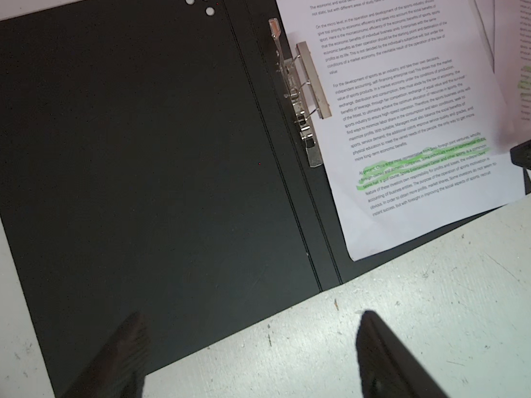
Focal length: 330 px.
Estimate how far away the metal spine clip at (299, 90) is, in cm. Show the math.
Actual size: about 3.8 cm
Edge pixels: (284, 96), (320, 83)
Apparent size = sqrt((320 - 284)^2 + (96 - 83)^2) = 38 px
Distance = focal length * actual size / apparent size = 330 * 3.8 / 38 = 33.0 cm
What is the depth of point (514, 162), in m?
0.321
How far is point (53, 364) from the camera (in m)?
0.263
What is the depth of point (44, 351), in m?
0.263
